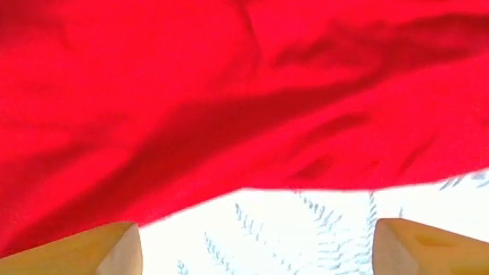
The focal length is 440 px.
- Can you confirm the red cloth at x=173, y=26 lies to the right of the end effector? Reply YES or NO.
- NO.
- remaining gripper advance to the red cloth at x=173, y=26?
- Approximately 11.0 centimetres.
